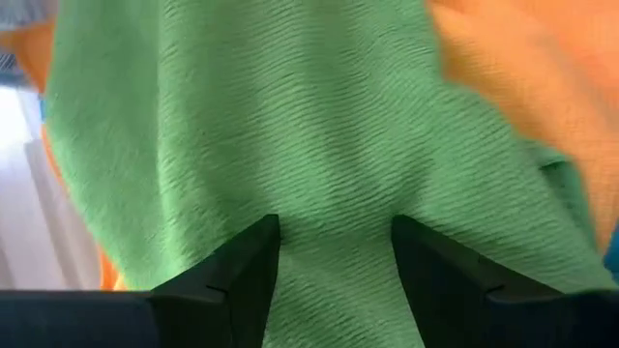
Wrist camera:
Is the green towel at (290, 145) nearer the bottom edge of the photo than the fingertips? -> no
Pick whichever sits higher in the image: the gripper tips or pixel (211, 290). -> the gripper tips
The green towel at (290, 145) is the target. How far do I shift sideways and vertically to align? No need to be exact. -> left by 1 inch, up by 1 inch
